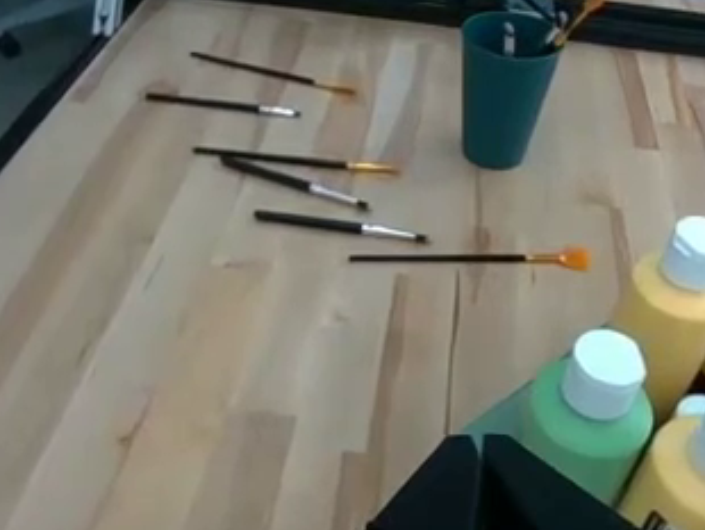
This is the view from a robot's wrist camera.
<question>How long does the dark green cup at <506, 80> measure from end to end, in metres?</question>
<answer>0.120 m.</answer>
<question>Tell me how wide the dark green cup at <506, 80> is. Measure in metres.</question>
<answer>0.066 m.</answer>
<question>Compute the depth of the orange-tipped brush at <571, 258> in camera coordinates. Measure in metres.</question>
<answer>0.557 m.</answer>
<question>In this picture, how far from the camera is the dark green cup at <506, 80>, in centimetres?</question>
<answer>56.3 cm.</answer>
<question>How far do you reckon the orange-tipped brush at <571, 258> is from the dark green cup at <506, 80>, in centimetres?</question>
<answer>14.5 cm.</answer>
